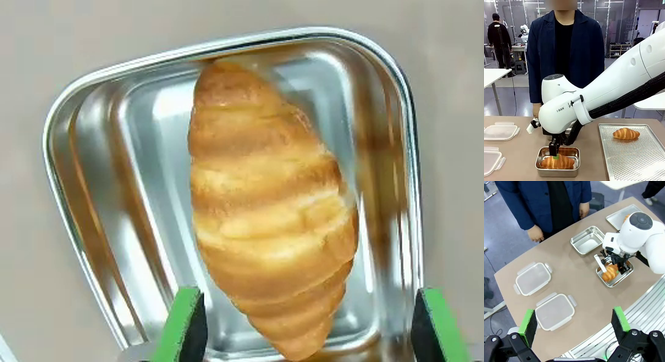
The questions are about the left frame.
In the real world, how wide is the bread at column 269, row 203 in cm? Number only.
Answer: 6.4
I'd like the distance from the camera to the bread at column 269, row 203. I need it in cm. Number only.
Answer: 16.0
